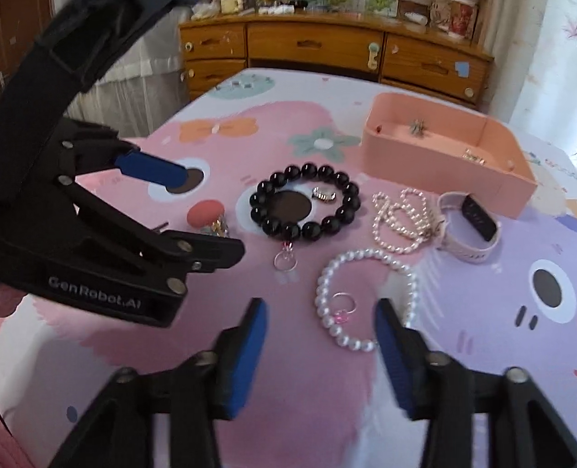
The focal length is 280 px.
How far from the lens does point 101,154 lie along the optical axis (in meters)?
0.132

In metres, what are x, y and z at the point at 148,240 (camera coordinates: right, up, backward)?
(-0.055, -0.002, -0.101)

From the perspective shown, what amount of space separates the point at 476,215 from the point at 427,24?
45.95 inches

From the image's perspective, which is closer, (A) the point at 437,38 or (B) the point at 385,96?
(B) the point at 385,96

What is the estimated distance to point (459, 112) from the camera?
272 millimetres

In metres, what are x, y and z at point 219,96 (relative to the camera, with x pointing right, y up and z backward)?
(-0.114, 0.219, -0.400)

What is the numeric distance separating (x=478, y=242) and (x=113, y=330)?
0.295 metres

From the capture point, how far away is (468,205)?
0.208 meters

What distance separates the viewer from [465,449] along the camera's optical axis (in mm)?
37

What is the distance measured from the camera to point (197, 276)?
19.2 centimetres

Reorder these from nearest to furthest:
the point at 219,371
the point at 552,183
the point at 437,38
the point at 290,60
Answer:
the point at 219,371 → the point at 552,183 → the point at 437,38 → the point at 290,60

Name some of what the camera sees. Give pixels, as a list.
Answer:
- pearl bracelet [367, 299]

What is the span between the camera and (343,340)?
15.5 centimetres

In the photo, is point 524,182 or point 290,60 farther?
point 290,60

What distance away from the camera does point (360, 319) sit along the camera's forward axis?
0.166 m

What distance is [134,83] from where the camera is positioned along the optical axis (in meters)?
1.036

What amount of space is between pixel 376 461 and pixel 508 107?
0.706 m

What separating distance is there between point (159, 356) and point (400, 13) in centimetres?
145.0
